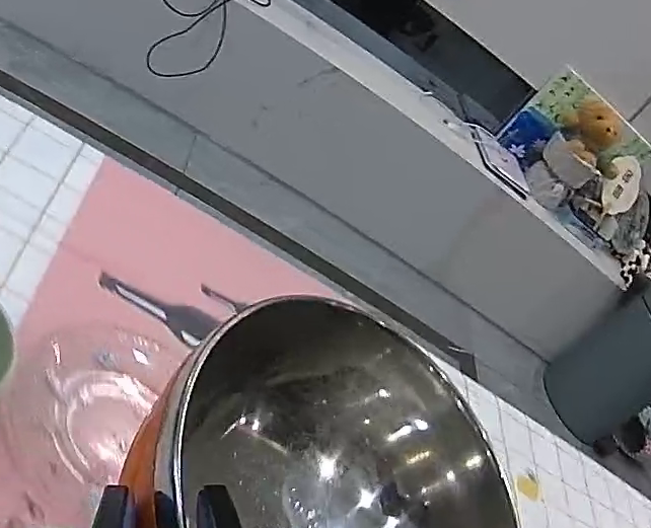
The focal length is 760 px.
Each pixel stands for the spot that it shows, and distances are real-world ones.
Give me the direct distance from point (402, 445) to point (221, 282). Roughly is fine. 37 centimetres.
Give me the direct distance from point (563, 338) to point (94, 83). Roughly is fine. 130 centimetres.
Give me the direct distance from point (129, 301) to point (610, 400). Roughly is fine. 152 centimetres.
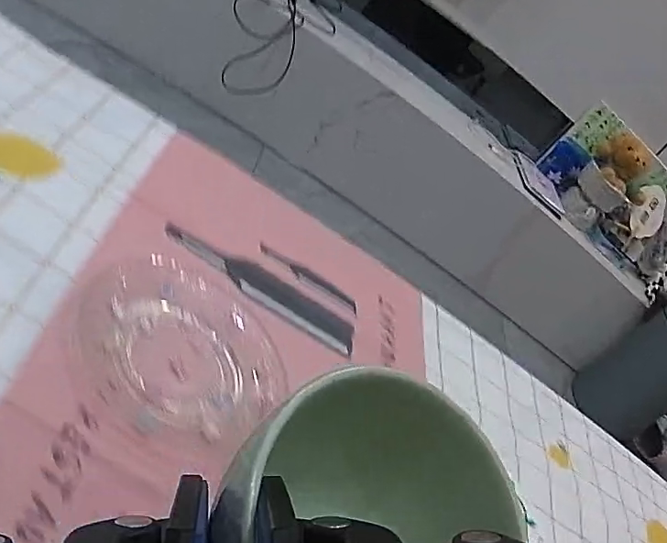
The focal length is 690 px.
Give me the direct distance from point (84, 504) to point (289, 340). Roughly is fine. 22 centimetres.
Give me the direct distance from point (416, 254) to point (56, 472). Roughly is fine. 145 centimetres.
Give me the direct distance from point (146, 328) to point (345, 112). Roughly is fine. 120 centimetres.
